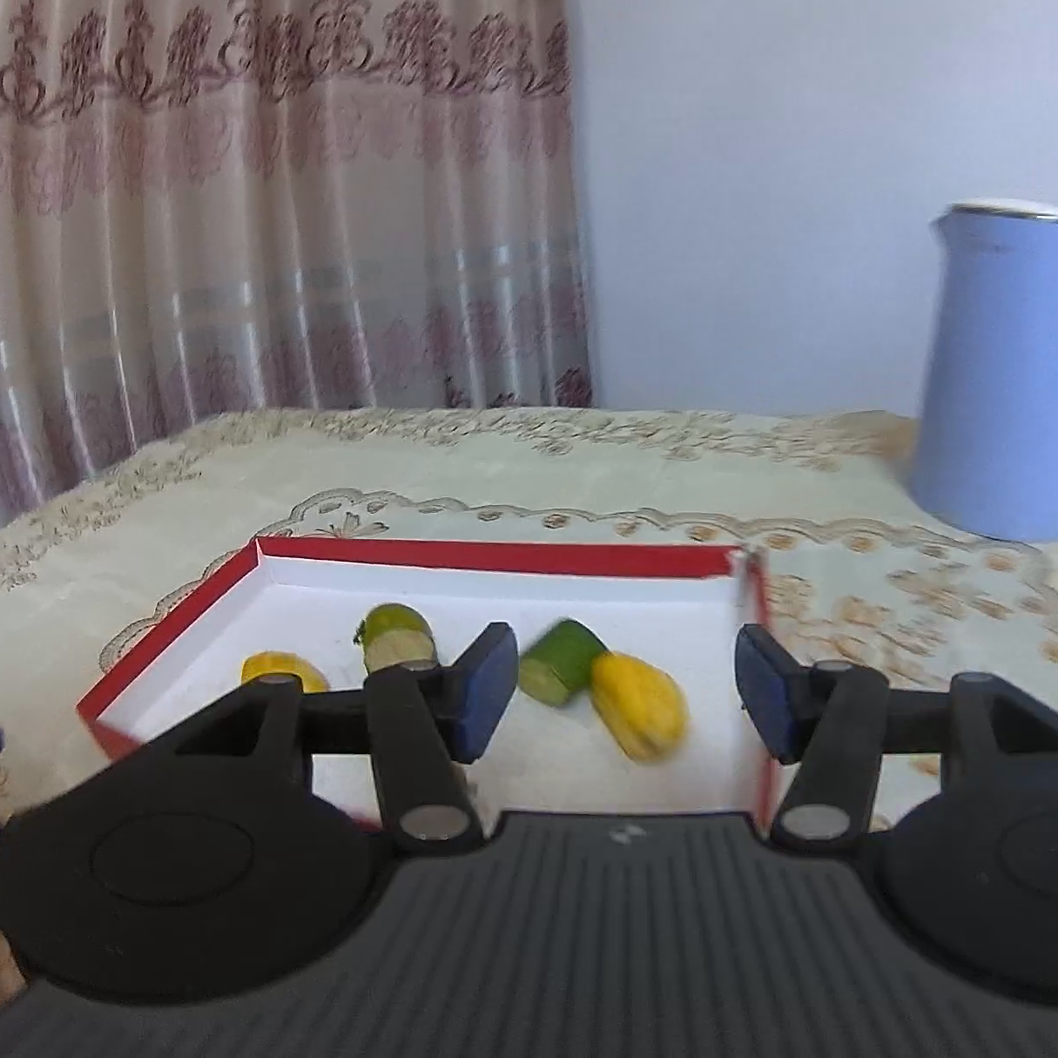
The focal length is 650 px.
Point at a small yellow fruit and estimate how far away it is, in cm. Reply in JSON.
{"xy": [637, 697], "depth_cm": 25.4}
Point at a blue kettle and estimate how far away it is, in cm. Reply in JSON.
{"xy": [1015, 434], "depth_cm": 37.9}
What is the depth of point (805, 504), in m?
0.463
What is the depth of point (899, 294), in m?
1.064
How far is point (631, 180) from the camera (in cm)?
124.4
